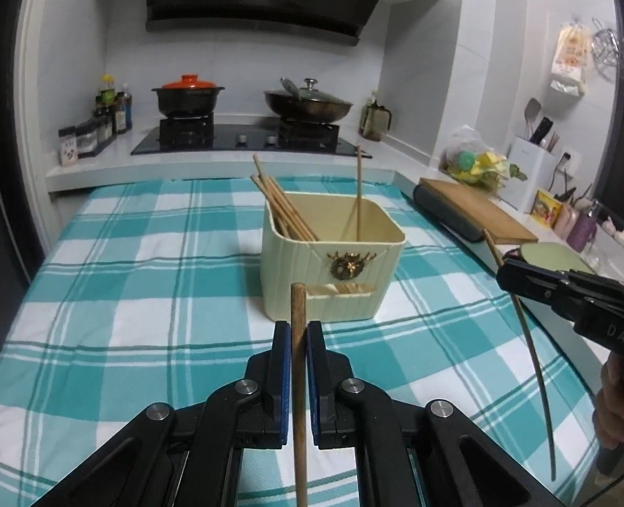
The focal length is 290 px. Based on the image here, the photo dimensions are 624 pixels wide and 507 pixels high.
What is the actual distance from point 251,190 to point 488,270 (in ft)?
1.887

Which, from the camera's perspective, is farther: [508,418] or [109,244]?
[109,244]

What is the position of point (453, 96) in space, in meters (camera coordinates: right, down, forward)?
(0.517, -0.564, 0.832)

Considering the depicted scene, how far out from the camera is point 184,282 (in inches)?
14.75

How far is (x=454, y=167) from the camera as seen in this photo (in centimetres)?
90.8

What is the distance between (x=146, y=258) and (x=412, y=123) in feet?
3.525

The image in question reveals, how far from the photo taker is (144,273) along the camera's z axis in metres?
0.370

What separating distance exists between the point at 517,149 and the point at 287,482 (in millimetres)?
1100

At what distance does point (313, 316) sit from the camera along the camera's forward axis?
1.137 ft

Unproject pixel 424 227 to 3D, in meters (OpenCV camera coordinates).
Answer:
(0.277, -0.065, 0.668)

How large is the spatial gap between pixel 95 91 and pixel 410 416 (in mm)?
1246

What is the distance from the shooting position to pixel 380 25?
1027 millimetres

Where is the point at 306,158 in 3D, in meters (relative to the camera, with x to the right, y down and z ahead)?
(-0.014, -0.268, 0.778)

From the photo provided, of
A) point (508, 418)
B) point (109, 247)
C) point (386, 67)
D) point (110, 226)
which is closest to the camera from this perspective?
point (508, 418)

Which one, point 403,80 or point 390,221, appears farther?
point 403,80

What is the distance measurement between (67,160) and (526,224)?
1.360 m

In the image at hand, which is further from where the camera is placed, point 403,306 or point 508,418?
point 403,306

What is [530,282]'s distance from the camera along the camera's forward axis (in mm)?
139

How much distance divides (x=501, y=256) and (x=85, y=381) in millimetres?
702

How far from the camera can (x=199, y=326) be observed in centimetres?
31.9

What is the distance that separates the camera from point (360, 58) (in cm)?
110.6

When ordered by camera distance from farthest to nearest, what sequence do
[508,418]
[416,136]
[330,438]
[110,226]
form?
[416,136], [110,226], [508,418], [330,438]

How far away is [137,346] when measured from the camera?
27.4cm
